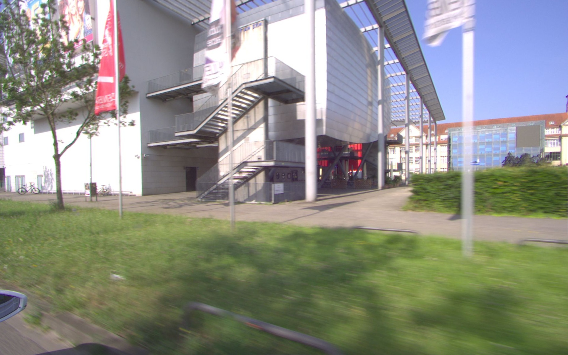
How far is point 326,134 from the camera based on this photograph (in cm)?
2006

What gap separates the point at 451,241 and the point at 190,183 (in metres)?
26.2

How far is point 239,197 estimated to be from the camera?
18.8 m

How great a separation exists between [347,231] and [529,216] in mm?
6680

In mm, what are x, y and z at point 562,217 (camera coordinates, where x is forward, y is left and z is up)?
(8869, -8484, -1018)

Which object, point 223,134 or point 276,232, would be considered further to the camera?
point 223,134

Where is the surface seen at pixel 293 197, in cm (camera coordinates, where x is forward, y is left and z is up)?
(1670, -54, -78)

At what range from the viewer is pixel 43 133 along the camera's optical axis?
1365 inches

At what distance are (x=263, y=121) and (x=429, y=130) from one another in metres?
64.4

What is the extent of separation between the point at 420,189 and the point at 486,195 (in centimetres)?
208

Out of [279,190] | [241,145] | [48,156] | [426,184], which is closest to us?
[426,184]

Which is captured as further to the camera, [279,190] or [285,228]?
[279,190]

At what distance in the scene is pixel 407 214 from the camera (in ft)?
34.5

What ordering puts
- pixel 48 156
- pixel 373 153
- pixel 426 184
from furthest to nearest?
pixel 373 153
pixel 48 156
pixel 426 184

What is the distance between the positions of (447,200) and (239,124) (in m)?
12.7

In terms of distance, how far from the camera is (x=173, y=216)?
10032 millimetres

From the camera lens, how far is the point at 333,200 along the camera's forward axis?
55.6 feet

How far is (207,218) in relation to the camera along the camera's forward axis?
1000cm

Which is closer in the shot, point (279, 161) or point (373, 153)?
point (279, 161)

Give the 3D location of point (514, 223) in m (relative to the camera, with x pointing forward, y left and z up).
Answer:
(8.47, -6.72, -1.14)

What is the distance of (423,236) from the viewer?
5991 mm

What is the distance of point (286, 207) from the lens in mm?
13653

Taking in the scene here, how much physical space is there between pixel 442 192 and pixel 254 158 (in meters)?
10.9
